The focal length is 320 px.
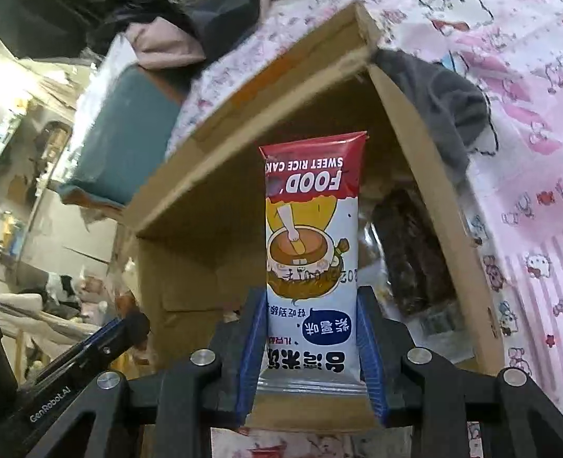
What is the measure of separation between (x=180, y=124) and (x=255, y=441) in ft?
2.425

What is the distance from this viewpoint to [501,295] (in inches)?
7.13

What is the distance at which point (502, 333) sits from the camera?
175 mm

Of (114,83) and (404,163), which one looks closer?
(404,163)

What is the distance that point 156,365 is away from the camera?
279 millimetres

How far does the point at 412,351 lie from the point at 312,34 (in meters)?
0.330

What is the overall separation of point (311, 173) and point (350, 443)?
23.3 centimetres

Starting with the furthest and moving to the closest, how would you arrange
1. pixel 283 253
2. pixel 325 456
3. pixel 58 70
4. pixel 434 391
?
1. pixel 58 70
2. pixel 325 456
3. pixel 283 253
4. pixel 434 391

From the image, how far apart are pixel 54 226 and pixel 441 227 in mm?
2829

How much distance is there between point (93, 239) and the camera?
2.452 meters

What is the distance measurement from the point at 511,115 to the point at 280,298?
9.35 inches

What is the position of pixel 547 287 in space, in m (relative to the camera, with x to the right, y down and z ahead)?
(0.173, 0.042, 0.156)

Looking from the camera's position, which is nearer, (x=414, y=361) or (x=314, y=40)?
(x=414, y=361)

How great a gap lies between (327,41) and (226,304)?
12.29 inches

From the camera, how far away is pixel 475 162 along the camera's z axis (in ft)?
0.739

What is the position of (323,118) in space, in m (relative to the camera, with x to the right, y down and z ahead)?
(0.025, -0.069, 0.192)

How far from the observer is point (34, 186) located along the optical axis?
7.149 feet

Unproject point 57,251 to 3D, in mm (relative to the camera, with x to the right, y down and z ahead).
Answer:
(-1798, 200, 2120)

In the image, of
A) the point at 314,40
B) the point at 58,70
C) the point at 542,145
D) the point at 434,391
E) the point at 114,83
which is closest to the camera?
the point at 434,391

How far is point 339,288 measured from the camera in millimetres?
113

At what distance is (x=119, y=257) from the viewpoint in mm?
2420

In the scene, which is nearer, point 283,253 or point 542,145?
point 283,253

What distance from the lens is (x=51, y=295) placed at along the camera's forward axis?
189.9 centimetres
